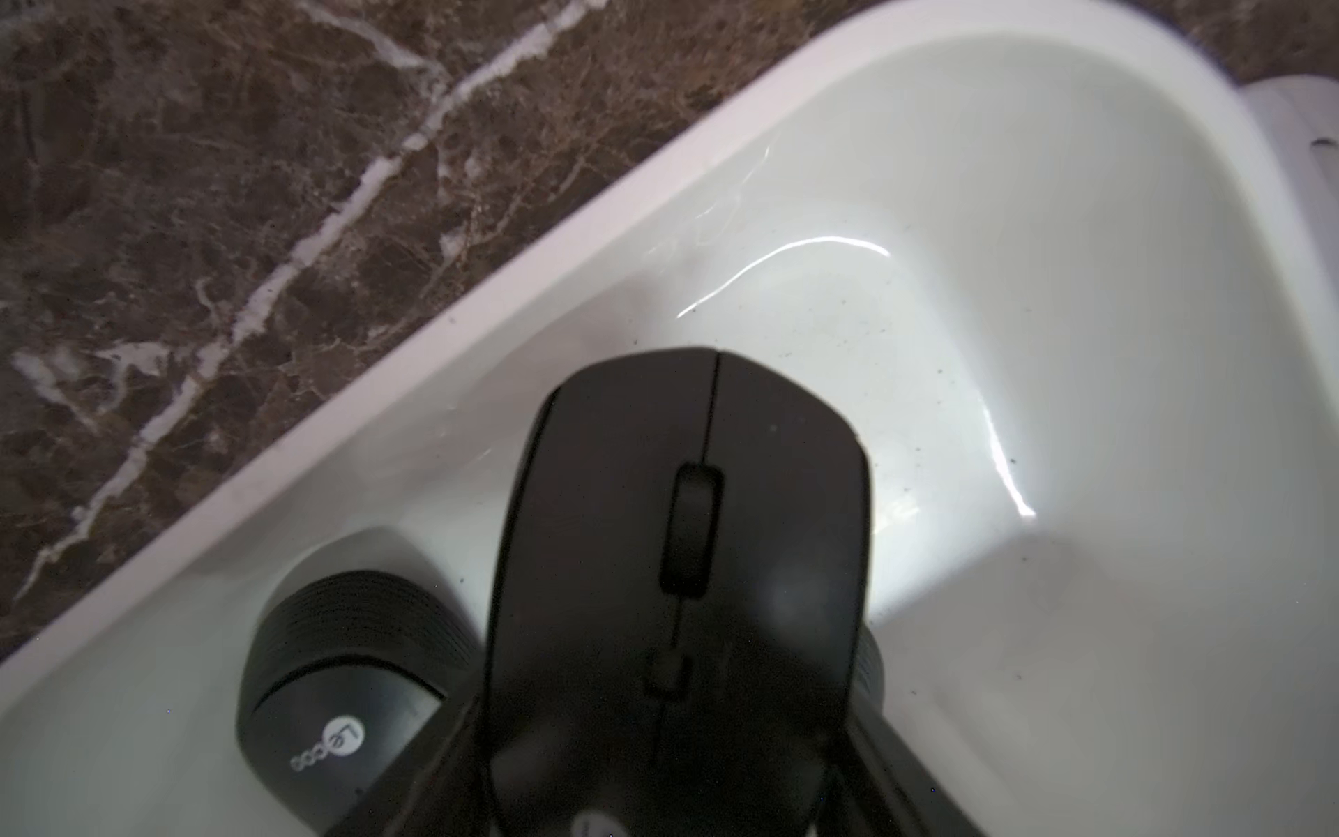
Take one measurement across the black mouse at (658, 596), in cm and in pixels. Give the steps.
Actual span ≈ 5.1 cm
Endpoints: (494, 583), (862, 613)
Span in the image = √((862 - 494)² + (613 - 583)²) = 369 px
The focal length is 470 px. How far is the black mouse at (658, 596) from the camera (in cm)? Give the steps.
Distance from the camera = focal length × actual span / span in the image = 470 × 5.1 / 369 = 6.5 cm
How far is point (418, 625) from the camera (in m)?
0.12
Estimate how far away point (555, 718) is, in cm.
6.4
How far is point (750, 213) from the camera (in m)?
0.12
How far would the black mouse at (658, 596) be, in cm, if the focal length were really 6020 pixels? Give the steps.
Distance from the camera = focal length × actual span / span in the image = 6020 × 5.1 / 369 = 83.2 cm
